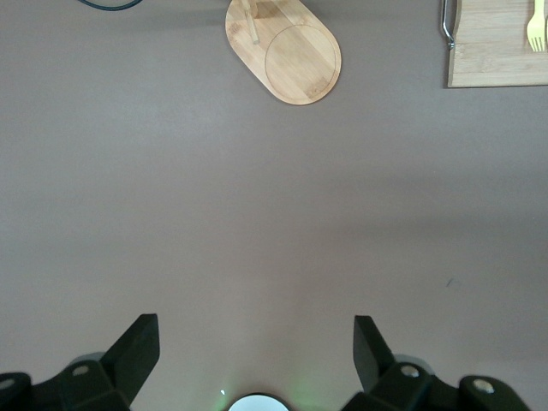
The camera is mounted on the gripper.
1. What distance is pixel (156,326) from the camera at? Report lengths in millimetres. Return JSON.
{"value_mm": 155}
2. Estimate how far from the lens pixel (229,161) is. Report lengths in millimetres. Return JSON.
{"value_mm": 607}
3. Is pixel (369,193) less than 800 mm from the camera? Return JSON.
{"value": true}
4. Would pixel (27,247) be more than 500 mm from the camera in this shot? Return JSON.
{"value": true}
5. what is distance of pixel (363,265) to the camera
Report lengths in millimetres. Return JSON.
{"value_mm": 637}
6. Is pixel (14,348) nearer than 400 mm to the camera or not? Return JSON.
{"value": false}
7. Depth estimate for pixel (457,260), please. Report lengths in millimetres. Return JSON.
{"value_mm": 627}
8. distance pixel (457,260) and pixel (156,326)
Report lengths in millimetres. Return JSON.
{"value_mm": 620}
